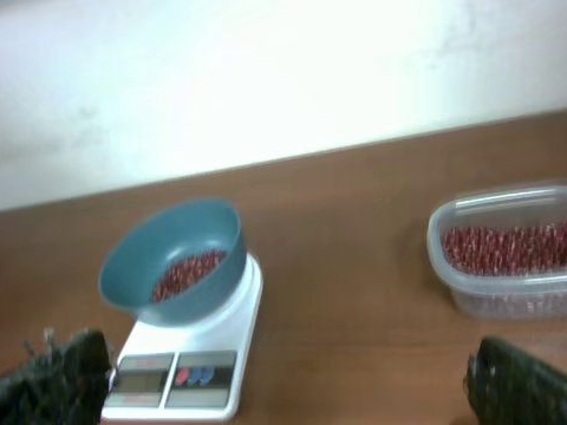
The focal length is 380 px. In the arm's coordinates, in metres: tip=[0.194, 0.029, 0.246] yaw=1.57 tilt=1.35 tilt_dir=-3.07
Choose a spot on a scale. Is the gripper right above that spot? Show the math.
Scale: pixel (177, 373)
Where the gripper would land: below the picture
Offset right in the picture ≈ -0.198 m
Offset up in the picture ≈ 0.155 m
Picture right, in the arm's axes = (cos(yaw), sin(yaw)) = (cos(1.57), sin(1.57)) = (0.001, 1.000)
Picture up, in the arm's axes = (-sin(yaw), cos(yaw)) = (-1.000, 0.001)
Move = offset right * picture right + offset up * picture up = -0.198 * (0.001, 1.000) + 0.155 * (-1.000, 0.001) = (-0.155, -0.198) m
Goal = tip + move = (0.194, 0.029) + (-0.155, -0.198) = (0.039, -0.169) m
Length of the move = sqrt((-0.155)^2 + (-0.198)^2) = 0.251 m
Lined up (within 0.02 m)? 0.251 >= 0.02, so no
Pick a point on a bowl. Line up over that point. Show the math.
Bowl: pixel (196, 228)
Where the gripper would land: below the picture
Offset right in the picture ≈ -0.193 m
Offset up in the picture ≈ 0.330 m
Picture right, in the arm's axes = (cos(yaw), sin(yaw)) = (cos(1.57), sin(1.57)) = (0.001, 1.000)
Picture up, in the arm's axes = (-sin(yaw), cos(yaw)) = (-1.000, 0.001)
Move = offset right * picture right + offset up * picture up = -0.193 * (0.001, 1.000) + 0.330 * (-1.000, 0.001) = (-0.330, -0.193) m
Goal = tip + move = (0.194, 0.029) + (-0.330, -0.193) = (-0.136, -0.164) m
Length of the move = sqrt((-0.330)^2 + (-0.193)^2) = 0.382 m
Already lined up (within 0.02 m)? 0.382 >= 0.02, so no
